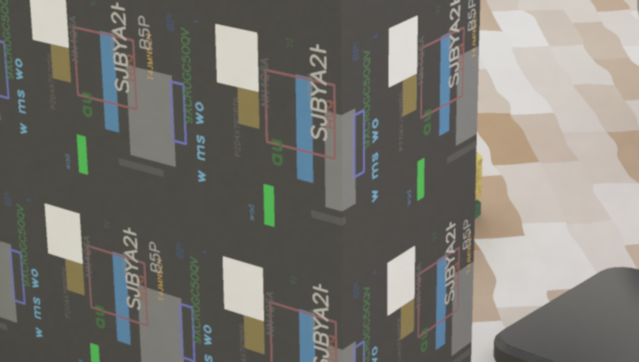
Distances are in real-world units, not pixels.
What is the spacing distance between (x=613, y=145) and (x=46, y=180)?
1.019 feet

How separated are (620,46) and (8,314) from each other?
41.6cm

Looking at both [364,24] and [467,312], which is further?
[467,312]

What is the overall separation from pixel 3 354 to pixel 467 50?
6.07 inches

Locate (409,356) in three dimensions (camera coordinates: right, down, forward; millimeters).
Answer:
(22, 43, 445)

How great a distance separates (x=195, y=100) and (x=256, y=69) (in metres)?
0.021

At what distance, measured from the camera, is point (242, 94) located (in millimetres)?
411

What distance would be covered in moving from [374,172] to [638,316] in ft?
0.554

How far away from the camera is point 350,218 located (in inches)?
16.06

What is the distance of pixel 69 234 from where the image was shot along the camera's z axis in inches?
18.10

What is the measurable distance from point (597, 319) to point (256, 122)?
7.07 inches

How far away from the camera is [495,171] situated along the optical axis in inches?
26.94

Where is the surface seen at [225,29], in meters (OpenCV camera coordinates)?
(-0.021, -0.034, 0.408)

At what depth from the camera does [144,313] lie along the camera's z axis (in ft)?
1.485

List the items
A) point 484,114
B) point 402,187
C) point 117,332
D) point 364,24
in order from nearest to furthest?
point 364,24, point 402,187, point 117,332, point 484,114

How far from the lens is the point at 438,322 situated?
1.488 ft

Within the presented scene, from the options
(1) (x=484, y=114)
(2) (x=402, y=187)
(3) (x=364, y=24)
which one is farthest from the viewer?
(1) (x=484, y=114)

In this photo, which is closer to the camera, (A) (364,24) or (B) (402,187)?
(A) (364,24)

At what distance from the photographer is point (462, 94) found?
17.26 inches

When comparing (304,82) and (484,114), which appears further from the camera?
(484,114)

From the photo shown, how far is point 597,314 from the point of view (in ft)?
1.817

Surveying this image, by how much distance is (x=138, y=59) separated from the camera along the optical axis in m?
0.426

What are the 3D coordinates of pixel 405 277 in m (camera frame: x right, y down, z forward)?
(0.021, 0.023, 0.435)
